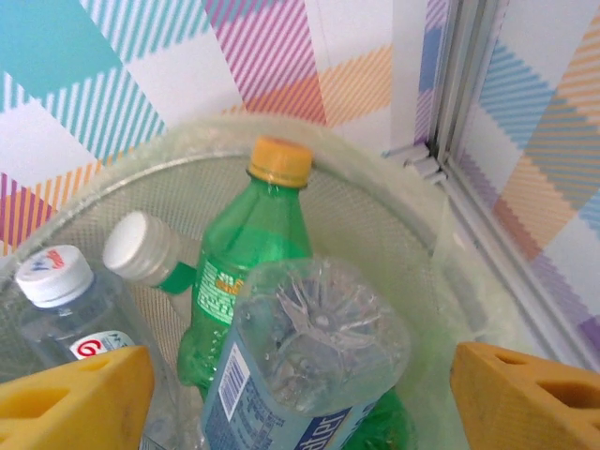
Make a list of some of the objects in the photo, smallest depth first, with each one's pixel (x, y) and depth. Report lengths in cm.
1. mesh trash bin: [395, 226], 18.5 cm
2. green plastic bottle: [264, 222], 18.8 cm
3. green plastic bottle: [388, 426], 19.8 cm
4. clear plastic water bottle: [78, 311], 20.0 cm
5. clear plastic water bottle: [141, 248], 21.7 cm

